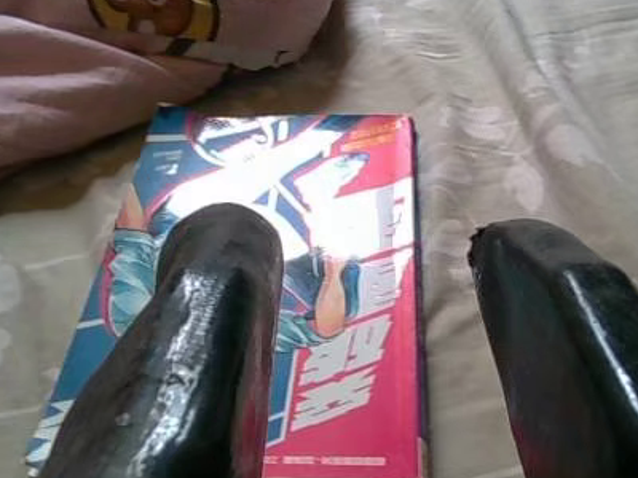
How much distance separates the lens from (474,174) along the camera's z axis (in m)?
0.334

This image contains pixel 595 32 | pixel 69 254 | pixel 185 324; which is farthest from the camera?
pixel 595 32

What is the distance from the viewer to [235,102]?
39.6cm

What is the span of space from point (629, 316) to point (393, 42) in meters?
0.381

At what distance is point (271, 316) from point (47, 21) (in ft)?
1.162

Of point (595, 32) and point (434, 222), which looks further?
point (595, 32)

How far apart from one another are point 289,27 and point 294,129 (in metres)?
0.075

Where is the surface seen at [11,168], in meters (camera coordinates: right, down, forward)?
(-0.171, -0.040, 0.365)

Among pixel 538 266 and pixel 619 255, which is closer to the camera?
pixel 538 266

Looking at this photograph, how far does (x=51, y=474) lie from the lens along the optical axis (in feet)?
0.205

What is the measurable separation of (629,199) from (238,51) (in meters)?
0.236

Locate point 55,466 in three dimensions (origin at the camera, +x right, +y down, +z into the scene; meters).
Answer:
(-0.025, 0.022, 0.063)

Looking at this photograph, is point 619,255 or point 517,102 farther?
point 517,102

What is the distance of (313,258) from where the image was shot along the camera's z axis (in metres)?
0.306

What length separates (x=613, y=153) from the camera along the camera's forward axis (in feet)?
1.088

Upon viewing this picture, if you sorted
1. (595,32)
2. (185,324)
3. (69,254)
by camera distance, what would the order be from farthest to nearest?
1. (595,32)
2. (69,254)
3. (185,324)

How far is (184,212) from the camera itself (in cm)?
32.7

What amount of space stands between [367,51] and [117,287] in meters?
0.225

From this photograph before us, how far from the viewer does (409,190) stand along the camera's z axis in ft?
1.069

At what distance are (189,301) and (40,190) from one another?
0.329m

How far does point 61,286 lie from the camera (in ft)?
1.053

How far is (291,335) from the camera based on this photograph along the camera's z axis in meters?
0.279

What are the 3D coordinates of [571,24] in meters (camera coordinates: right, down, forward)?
(0.169, -0.144, 0.413)
